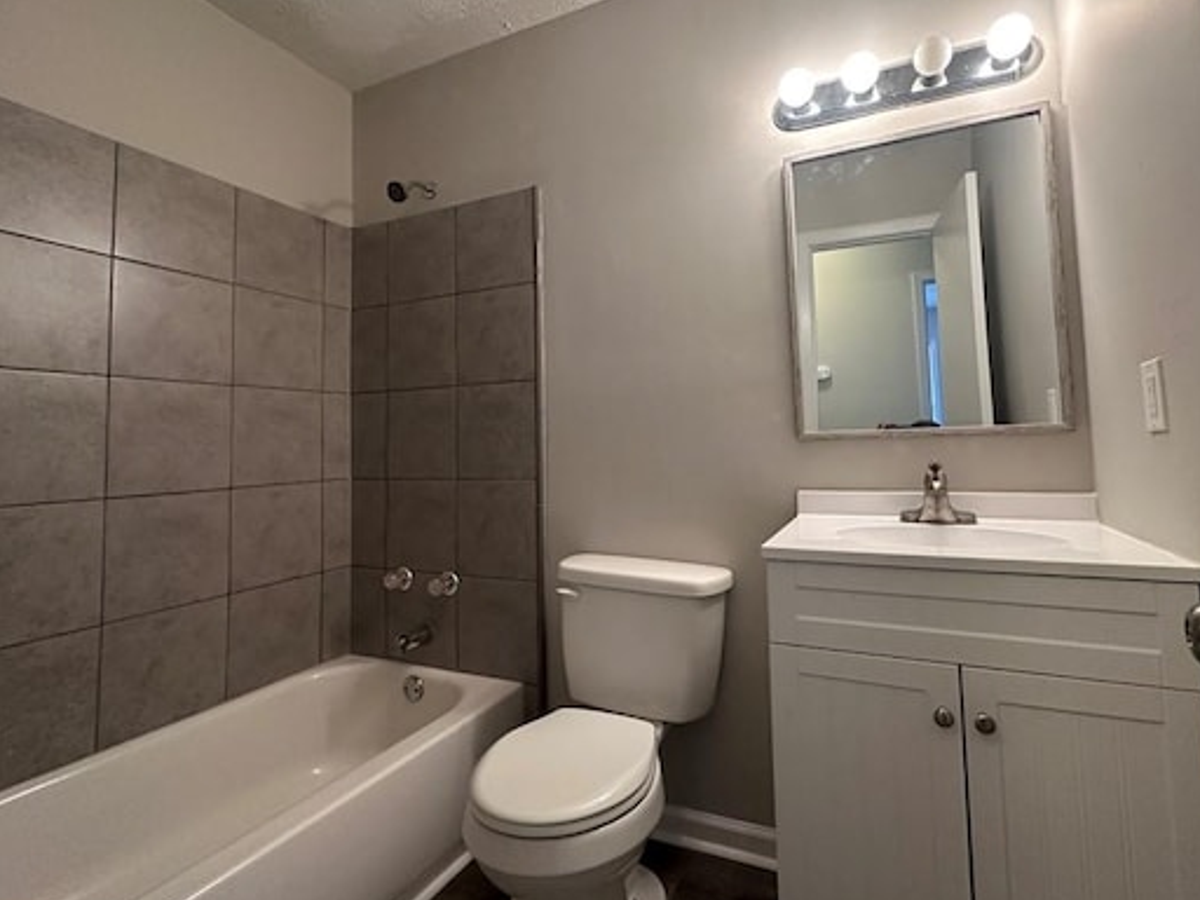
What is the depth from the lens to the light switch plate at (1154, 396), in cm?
93.7
